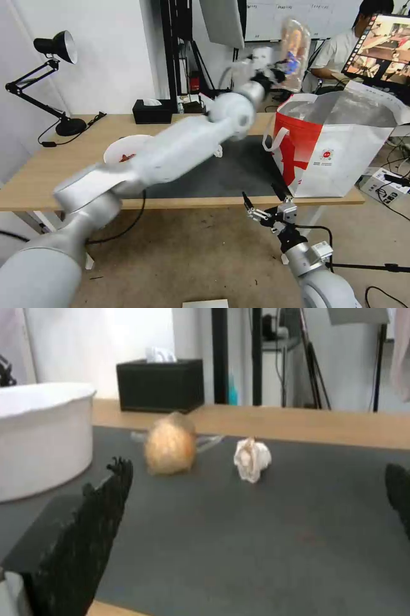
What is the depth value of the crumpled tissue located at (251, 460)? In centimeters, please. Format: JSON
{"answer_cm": 42.7}
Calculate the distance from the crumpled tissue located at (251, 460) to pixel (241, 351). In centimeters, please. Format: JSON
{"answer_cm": 110.3}
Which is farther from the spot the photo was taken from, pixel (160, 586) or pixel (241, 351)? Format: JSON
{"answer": "pixel (241, 351)"}
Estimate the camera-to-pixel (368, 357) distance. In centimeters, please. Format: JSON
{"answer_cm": 266.8}
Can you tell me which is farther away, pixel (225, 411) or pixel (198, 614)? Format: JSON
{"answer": "pixel (225, 411)"}
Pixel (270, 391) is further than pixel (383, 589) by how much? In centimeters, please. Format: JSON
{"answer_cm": 171.0}
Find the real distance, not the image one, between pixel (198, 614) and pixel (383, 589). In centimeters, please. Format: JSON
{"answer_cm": 16.1}
